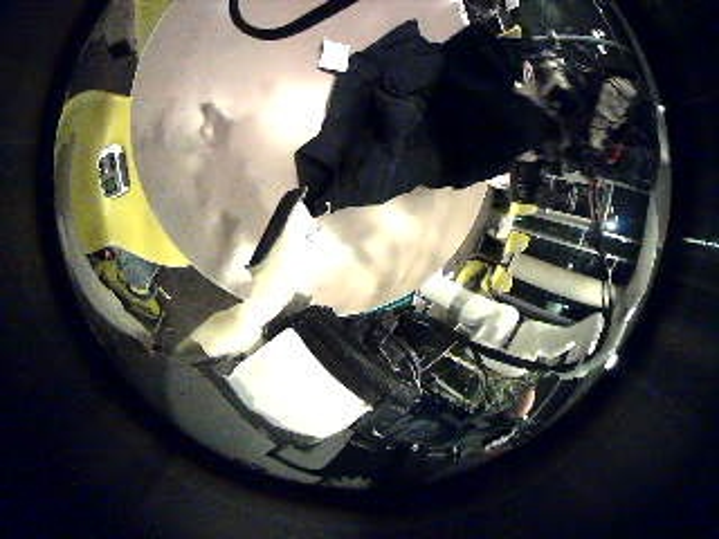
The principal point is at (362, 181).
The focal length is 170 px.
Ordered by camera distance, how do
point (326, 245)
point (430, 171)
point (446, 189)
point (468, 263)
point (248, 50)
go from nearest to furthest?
1. point (248, 50)
2. point (326, 245)
3. point (430, 171)
4. point (446, 189)
5. point (468, 263)

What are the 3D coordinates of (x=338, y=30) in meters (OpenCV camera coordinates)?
(-0.035, -0.222, 0.193)

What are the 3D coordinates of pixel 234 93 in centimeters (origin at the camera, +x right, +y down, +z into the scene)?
(-14.3, -9.9, 14.7)

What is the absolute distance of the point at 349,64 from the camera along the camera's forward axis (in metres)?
0.207

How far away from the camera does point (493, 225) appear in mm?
2725

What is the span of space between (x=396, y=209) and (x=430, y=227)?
4.88 inches

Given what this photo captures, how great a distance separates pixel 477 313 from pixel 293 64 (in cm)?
65.1

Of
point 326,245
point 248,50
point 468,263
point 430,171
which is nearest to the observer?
point 248,50

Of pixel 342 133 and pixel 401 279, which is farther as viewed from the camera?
pixel 401 279

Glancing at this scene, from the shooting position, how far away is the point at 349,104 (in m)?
0.218

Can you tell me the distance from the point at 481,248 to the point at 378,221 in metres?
3.462

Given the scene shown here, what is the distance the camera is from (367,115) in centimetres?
23.3

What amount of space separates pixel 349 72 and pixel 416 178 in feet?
0.641

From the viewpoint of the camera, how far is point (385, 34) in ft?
0.755

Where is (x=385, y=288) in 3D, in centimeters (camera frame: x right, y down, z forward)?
(4.8, 22.2, 31.5)

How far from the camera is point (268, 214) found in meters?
0.188

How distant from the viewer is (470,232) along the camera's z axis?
2.172 metres

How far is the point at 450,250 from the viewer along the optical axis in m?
0.433

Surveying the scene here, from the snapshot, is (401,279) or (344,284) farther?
(401,279)

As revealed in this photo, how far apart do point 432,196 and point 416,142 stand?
0.135m

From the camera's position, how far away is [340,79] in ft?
0.675

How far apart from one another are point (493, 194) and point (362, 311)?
3.109 meters
